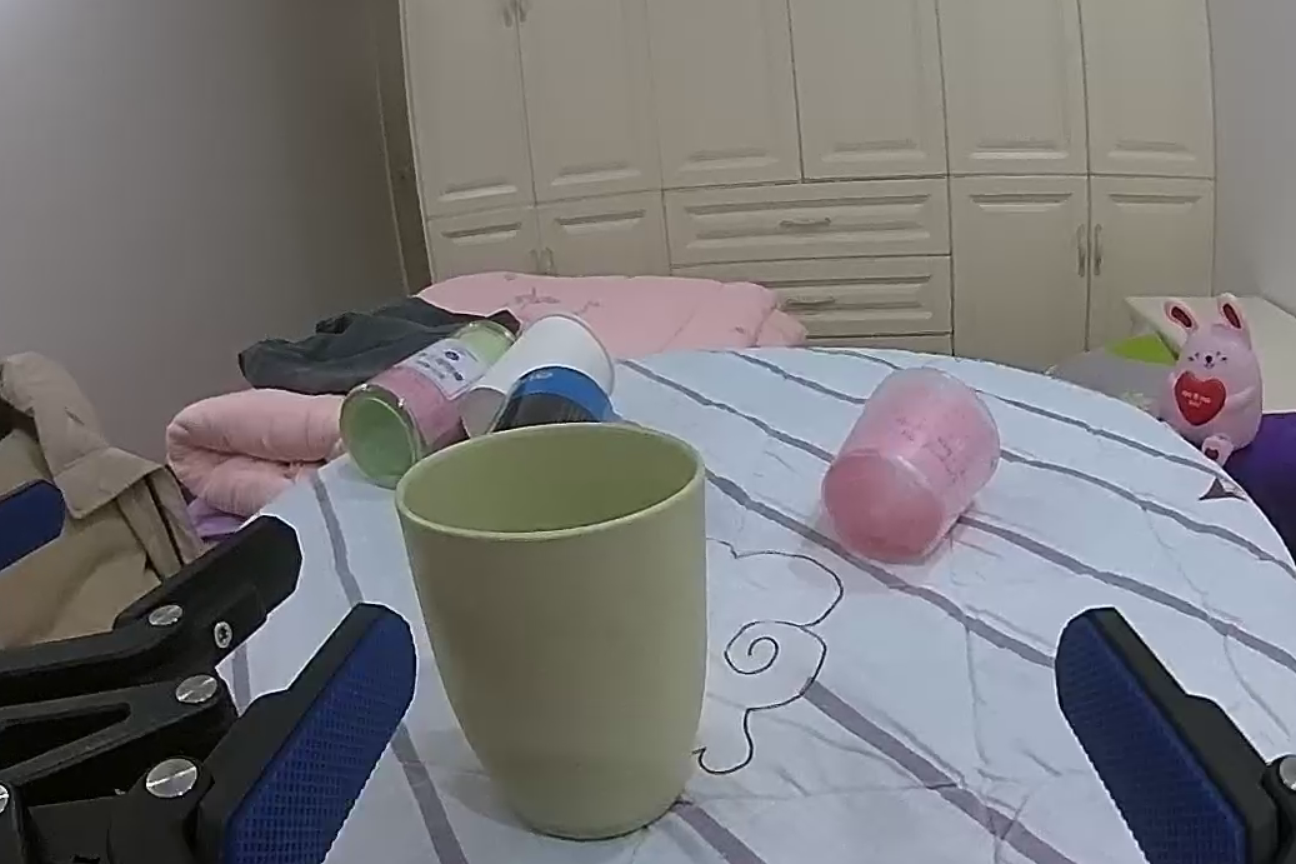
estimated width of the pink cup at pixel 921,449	0.057 m
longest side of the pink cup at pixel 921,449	0.088 m
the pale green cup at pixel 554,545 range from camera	0.153 m
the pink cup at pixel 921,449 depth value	0.304 m
